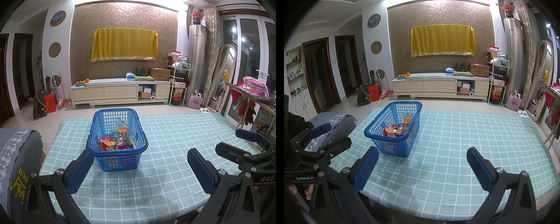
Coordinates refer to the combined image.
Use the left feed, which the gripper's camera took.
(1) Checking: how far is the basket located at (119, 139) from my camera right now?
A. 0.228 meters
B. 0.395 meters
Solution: B
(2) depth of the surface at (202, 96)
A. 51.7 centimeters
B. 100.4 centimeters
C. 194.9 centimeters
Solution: C
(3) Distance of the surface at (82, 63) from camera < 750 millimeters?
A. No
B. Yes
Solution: A
